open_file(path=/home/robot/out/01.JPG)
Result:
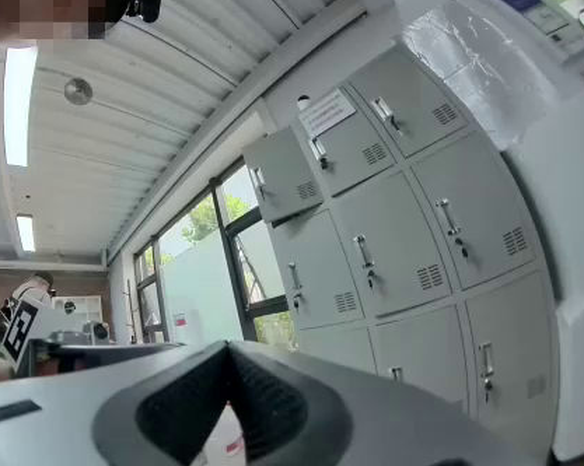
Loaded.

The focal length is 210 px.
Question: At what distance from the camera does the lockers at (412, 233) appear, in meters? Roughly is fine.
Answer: 0.7 m

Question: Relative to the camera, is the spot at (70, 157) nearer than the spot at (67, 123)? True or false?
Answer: false

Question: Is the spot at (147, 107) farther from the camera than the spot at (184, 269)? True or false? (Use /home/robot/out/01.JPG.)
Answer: false

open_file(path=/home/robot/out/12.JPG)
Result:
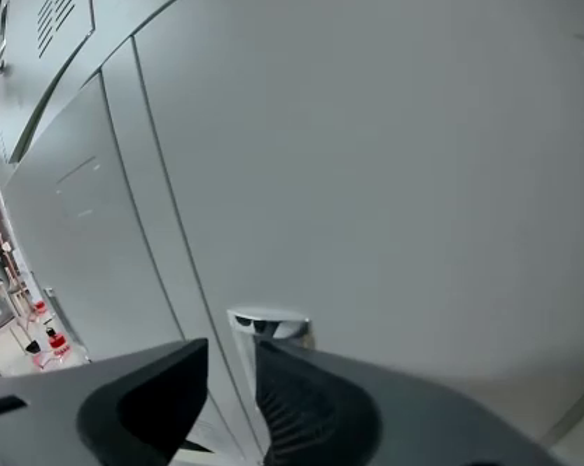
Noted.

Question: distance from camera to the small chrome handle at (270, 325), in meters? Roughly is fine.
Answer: 0.1 m

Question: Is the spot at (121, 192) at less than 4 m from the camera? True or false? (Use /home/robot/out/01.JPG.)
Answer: true

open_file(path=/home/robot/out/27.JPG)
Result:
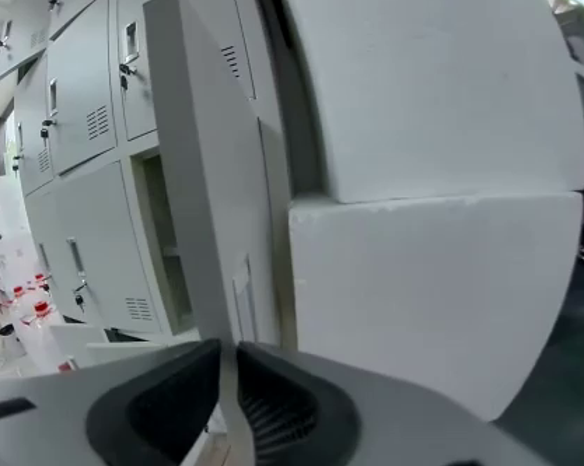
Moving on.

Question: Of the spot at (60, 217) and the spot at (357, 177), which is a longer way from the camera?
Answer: the spot at (60, 217)

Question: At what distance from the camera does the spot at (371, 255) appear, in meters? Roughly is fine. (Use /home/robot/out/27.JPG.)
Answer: 0.3 m

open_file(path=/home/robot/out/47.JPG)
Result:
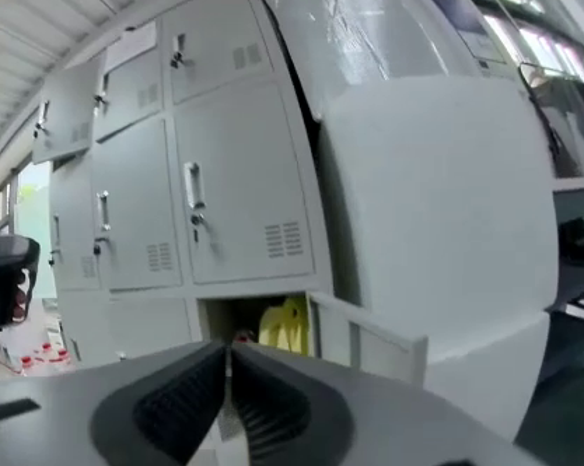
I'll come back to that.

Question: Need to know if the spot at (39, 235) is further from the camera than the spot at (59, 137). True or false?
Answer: true

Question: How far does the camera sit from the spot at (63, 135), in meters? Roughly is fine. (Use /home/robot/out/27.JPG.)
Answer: 0.3 m

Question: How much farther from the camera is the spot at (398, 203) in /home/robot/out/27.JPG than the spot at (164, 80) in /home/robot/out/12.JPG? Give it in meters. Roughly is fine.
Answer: 0.2 m

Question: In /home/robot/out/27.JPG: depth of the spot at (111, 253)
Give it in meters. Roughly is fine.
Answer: 0.4 m

